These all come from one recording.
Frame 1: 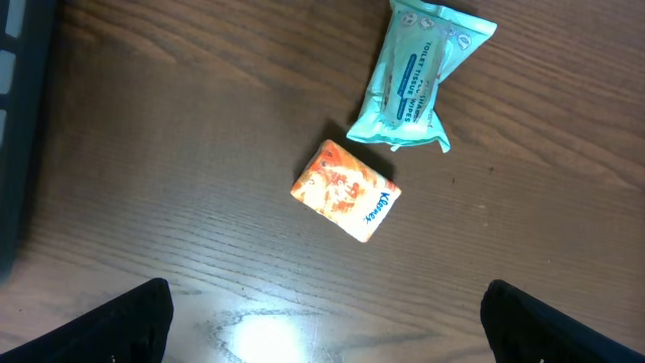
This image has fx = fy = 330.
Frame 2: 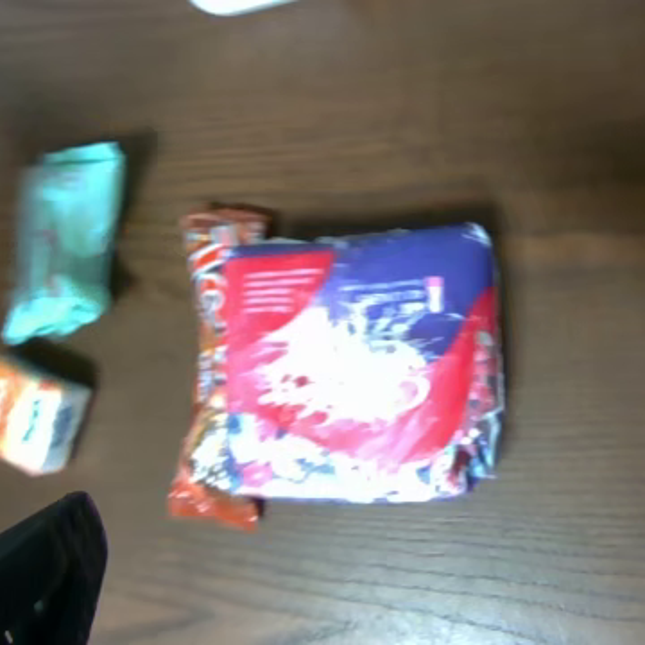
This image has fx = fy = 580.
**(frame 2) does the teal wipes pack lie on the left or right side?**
left

